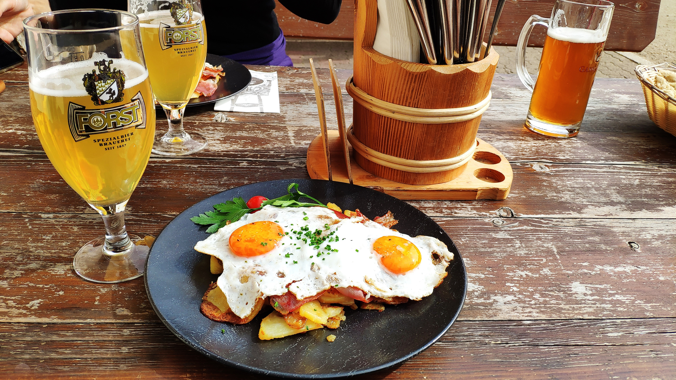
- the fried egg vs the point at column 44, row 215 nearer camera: The fried egg
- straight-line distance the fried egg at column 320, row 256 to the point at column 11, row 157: 0.422 metres
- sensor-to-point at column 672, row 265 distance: 0.600 metres
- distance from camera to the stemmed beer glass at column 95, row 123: 0.490 metres
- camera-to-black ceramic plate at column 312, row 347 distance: 0.459 metres
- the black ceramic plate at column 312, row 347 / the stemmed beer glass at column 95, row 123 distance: 0.244 metres
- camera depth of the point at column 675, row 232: 0.653 metres
